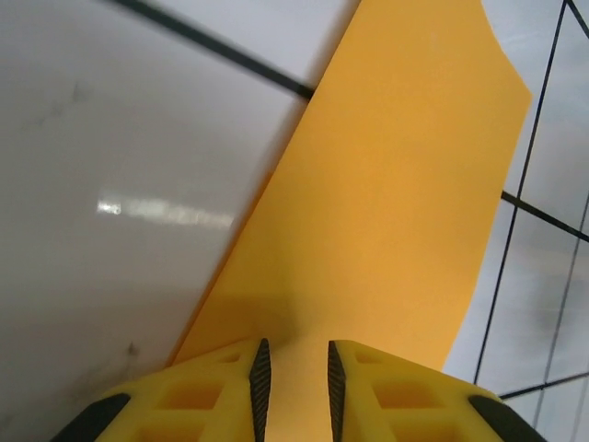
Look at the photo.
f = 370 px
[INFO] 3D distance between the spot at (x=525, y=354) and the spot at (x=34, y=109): 0.25 metres.
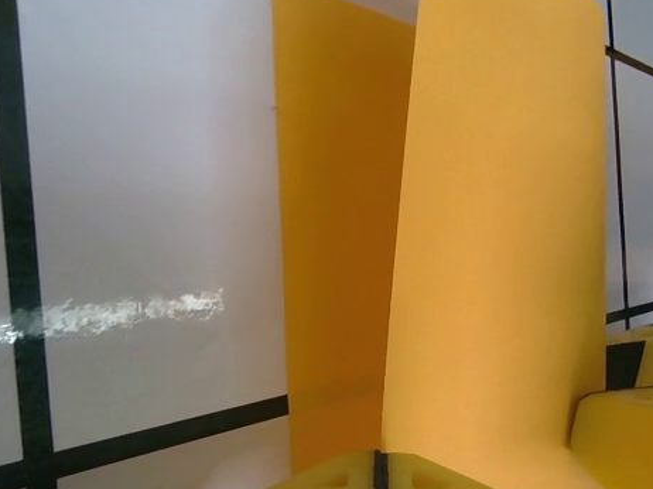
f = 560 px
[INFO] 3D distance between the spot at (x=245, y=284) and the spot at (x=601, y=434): 0.09 metres.
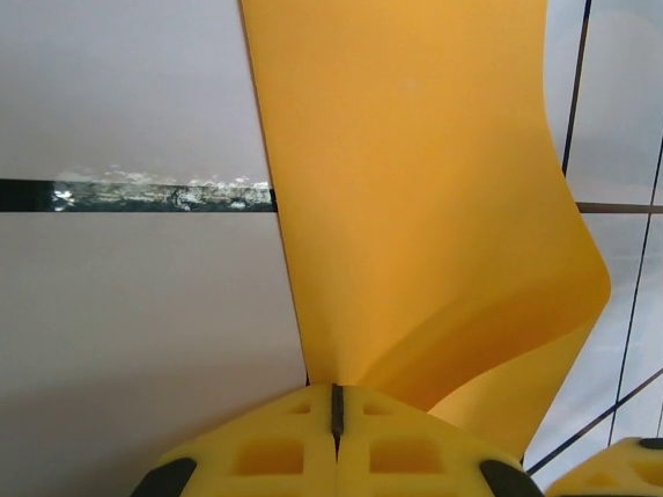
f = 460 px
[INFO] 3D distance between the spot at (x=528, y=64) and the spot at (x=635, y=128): 0.10 metres.
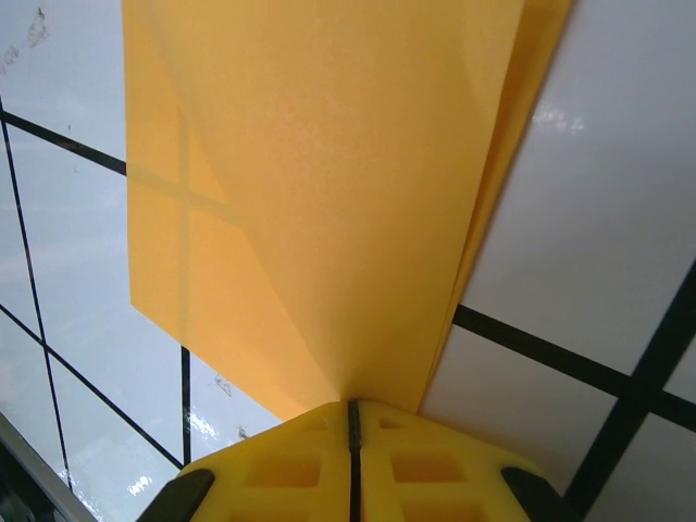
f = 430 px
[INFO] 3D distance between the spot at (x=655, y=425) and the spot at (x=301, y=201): 0.07 metres.
